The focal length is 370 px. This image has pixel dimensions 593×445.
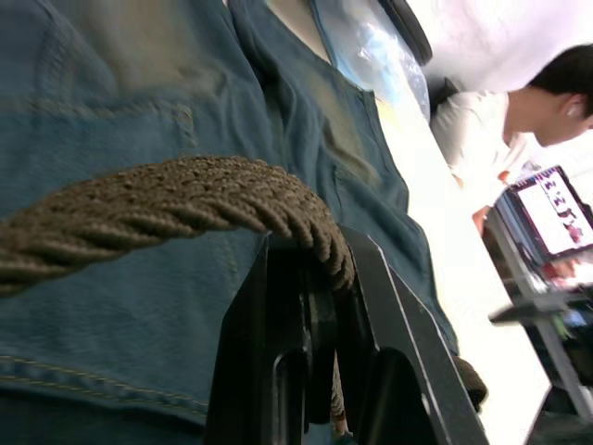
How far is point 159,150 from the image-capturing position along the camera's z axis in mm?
229

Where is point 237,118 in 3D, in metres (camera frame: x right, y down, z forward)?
(-0.048, -0.085, 0.302)

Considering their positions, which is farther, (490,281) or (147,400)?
(490,281)

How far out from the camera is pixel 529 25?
3.046ft

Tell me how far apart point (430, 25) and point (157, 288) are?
91.2cm

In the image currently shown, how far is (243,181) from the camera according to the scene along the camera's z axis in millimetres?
66

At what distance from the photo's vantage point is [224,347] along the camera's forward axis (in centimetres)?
6.1

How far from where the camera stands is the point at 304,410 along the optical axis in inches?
2.41

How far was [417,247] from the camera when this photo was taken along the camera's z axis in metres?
0.423

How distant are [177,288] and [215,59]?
0.220 meters

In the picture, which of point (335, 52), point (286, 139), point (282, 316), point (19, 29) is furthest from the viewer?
point (335, 52)

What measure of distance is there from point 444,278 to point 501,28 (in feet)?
2.560

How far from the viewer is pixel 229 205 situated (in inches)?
2.36

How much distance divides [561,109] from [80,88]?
1.080 m

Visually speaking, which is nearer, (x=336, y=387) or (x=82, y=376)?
(x=336, y=387)

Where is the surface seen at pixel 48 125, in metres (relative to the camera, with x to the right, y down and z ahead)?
(-0.126, -0.049, 0.186)

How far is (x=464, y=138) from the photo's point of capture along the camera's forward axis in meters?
0.970

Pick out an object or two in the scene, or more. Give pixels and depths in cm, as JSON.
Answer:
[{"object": "braided belt", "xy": [175, 208], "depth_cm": 5.9}]
